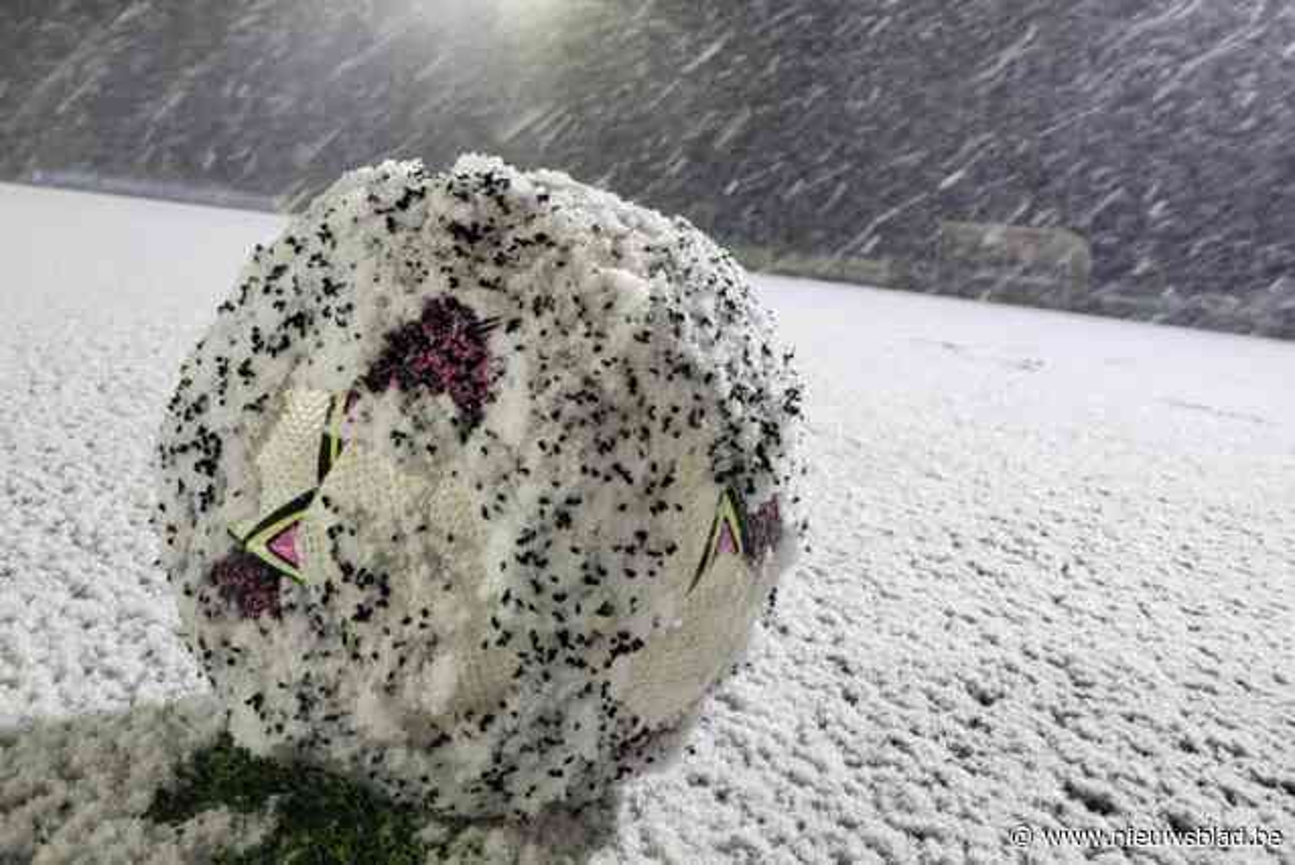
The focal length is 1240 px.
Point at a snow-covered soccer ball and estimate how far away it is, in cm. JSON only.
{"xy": [478, 486], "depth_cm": 40.5}
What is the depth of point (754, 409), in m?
0.443
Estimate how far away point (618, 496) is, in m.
0.408
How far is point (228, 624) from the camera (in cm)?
43.5
